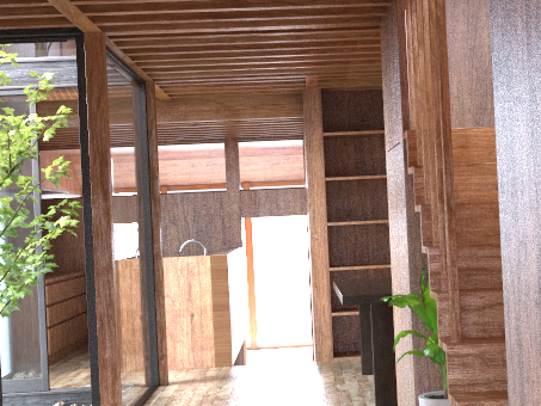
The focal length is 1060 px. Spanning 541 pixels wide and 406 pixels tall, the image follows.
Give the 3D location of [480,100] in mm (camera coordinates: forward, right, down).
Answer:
(6080, 1221, -594)

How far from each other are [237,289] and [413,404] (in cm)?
499

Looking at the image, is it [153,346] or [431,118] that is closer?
[431,118]

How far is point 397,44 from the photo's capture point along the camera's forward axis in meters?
5.16

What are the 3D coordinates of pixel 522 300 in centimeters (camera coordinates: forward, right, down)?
(249, 60, 23)

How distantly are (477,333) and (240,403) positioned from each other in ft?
10.7

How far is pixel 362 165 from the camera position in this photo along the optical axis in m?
9.27

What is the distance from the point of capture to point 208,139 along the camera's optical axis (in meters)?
11.4

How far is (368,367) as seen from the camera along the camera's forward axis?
7956 millimetres

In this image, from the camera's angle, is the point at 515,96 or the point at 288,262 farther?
the point at 288,262

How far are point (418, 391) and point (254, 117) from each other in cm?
466

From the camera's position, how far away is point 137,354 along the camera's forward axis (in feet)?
23.9

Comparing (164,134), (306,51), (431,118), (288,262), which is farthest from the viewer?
(288,262)

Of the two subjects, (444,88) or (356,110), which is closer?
(444,88)

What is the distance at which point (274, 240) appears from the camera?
13.6m

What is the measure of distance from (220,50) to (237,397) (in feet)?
7.76

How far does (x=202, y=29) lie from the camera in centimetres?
601

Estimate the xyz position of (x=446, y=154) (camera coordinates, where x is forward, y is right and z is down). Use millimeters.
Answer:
(3968, 664, -183)

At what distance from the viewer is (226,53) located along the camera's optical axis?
707cm

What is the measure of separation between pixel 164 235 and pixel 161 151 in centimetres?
91

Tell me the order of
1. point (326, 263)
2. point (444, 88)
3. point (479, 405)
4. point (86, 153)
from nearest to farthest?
point (479, 405)
point (444, 88)
point (86, 153)
point (326, 263)

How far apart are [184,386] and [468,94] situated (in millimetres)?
3269

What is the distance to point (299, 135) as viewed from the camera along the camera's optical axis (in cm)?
1141
